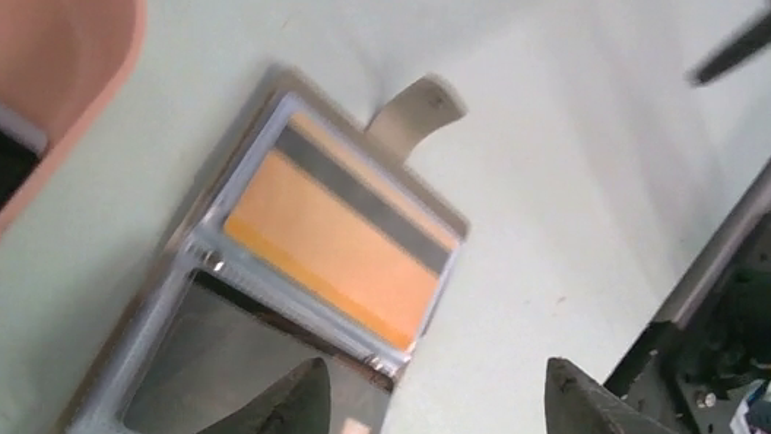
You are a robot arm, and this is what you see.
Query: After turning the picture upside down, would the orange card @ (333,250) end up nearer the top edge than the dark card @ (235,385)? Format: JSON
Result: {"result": "no"}
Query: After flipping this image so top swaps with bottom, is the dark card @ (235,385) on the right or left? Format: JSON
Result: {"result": "left"}
